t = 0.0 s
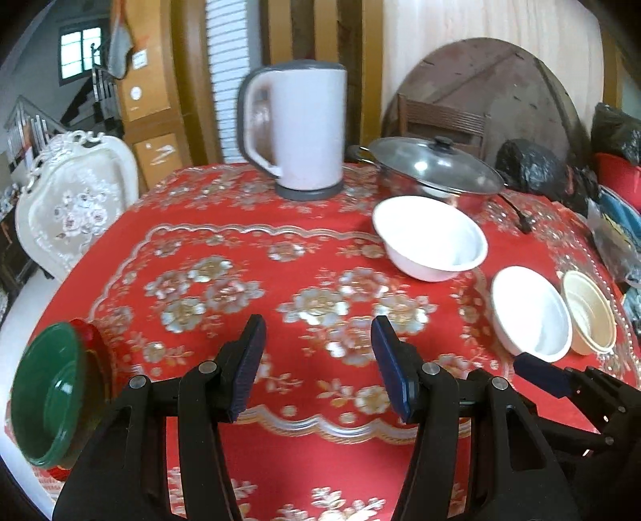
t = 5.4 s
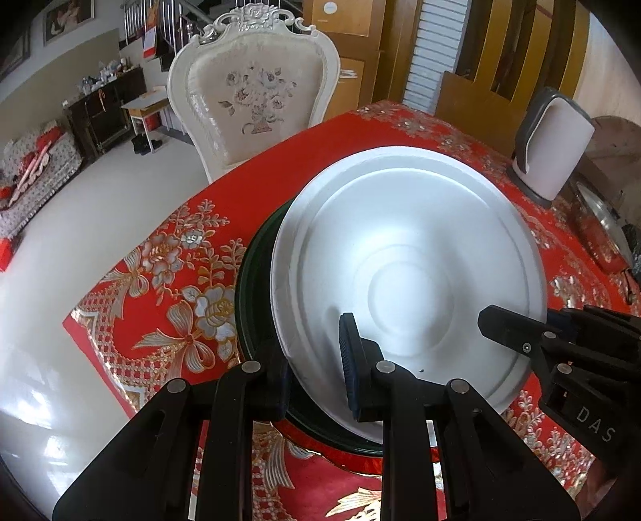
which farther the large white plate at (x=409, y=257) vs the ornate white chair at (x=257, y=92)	the ornate white chair
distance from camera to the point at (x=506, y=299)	12 centimeters
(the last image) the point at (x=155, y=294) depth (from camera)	19 centimeters
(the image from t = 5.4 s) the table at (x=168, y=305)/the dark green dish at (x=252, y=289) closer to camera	the dark green dish
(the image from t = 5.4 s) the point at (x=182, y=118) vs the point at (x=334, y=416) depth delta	40 centimeters
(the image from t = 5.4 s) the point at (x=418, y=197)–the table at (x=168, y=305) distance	21 centimeters
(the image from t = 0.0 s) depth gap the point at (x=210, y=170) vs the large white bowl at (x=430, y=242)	25 centimeters
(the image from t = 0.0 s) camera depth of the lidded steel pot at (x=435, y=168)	45 centimeters
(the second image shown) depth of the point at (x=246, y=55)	45 centimeters
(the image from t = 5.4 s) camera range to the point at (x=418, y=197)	14 centimeters
